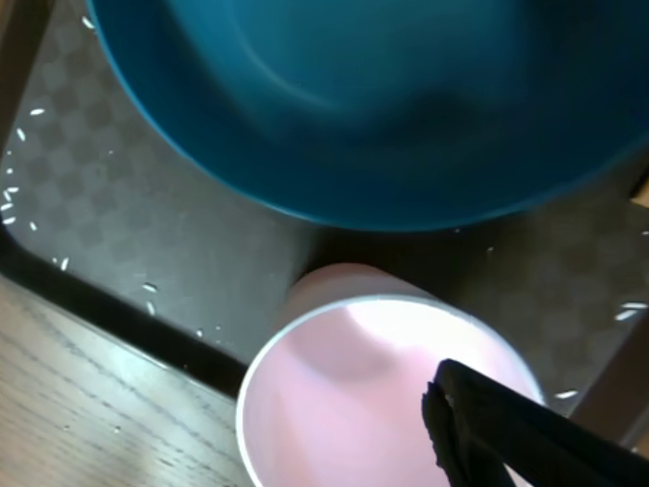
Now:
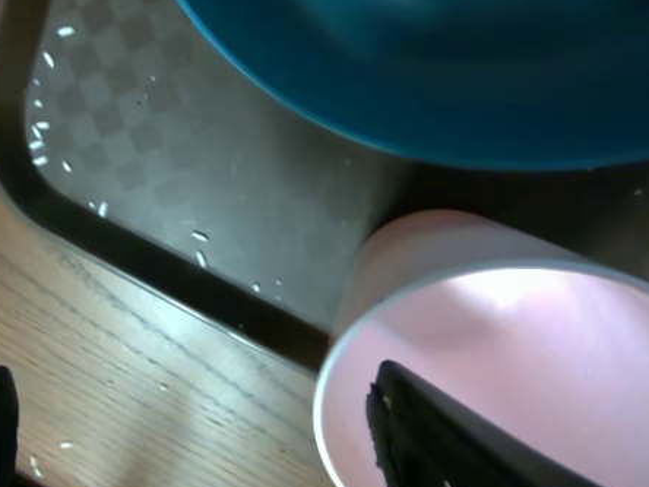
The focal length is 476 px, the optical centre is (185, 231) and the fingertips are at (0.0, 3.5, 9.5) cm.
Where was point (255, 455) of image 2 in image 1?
out of view
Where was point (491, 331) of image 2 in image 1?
[392, 365]
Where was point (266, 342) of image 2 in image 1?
[209, 381]
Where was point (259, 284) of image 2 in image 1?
[202, 330]
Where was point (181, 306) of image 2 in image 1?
[132, 349]
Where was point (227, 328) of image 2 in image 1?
[173, 368]
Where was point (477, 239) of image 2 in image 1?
[368, 283]
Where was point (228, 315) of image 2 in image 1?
[174, 356]
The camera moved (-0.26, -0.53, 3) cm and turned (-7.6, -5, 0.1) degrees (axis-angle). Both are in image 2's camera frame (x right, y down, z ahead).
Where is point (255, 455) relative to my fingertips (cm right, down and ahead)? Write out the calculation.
Same point in image 1: out of view, so can't triangulate
Estimated depth ≈ 21.9 cm
Right of the camera = (x - centre x) * depth / focal length = (255 - 185) * 21.9 / 476 = 3.2 cm
Down from the camera = (y - centre y) * depth / focal length = (455 - 231) * 21.9 / 476 = 10.3 cm
From the fingertips = (right, down, depth) - fingertips = (3.2, 10.3, 21.9) - (0.0, 3.5, 9.5) = (3.2, 6.8, 12.4) cm
Is that point where the fingertips would close? no
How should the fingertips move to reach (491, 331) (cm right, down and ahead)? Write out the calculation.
Same point in image 1: (392, 365)
Lens distortion: small
Without the rotation = (392, 365) rotated by (7.6, 5, -0.1) degrees = (437, 303)
Disparity in x = 437 - 491 = -54 px
Pixels from centre = 437 - 185 = 252 px
Depth = (focal length * move right - pixels from centre * move ahead) / disparity = (476 * (-0.26) - 252 * 3) / (-54) = (-123.76 - 756) / (-54) = -879.76 / (-54) = 16.3 cm
Right of the camera = (x - centre x) * depth / focal length = (491 - 185) * 16.3 / 476 = 10.5 cm
Down from the camera = (y - centre y) * depth / focal length = (331 - 231) * 16.3 / 476 = 3.4 cm
From the fingertips = (right, down, depth) - fingertips = (10.5, 3.4, 16.3) - (0.0, 3.5, 9.5) = (10.5, -0.1, 6.8) cm
Is that point where the fingertips would close? no
